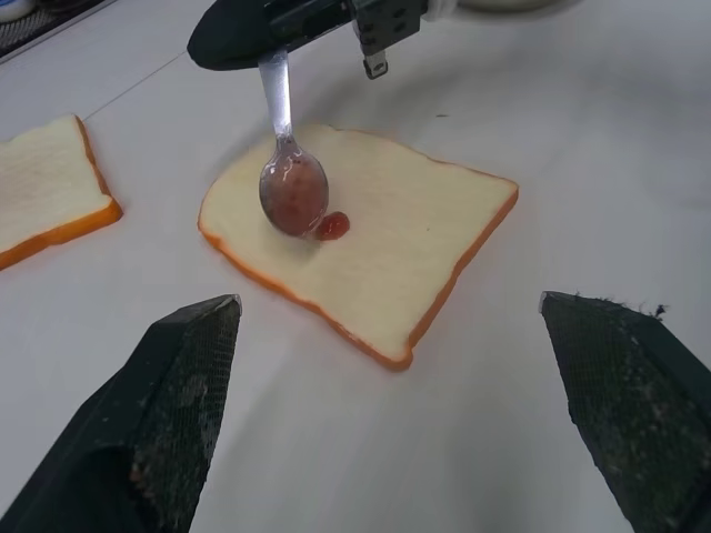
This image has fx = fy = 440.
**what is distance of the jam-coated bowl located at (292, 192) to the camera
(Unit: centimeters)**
The z-distance from the camera to the jam-coated bowl located at (292, 192) is 17.3 cm.

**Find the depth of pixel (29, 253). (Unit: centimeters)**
In camera coordinates, pixel (29, 253) has a depth of 22.9 cm.

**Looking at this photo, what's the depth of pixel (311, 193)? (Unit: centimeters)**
The distance between the lens and pixel (311, 193) is 17.6 cm.

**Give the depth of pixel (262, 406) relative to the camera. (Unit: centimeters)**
In this image, the depth of pixel (262, 406) is roughly 16.8 cm.

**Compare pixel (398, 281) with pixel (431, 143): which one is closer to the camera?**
Weighing pixel (398, 281) against pixel (431, 143) for camera distance, the nearer is pixel (398, 281).

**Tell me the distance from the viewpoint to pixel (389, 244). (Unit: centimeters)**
Looking through the camera, pixel (389, 244) is about 19.8 cm away.

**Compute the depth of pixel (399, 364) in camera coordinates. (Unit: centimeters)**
The distance from the camera to pixel (399, 364) is 16.6 cm.

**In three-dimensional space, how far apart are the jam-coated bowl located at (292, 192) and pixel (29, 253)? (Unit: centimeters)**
Measured point to point, the jam-coated bowl located at (292, 192) and pixel (29, 253) are 16.1 cm apart.

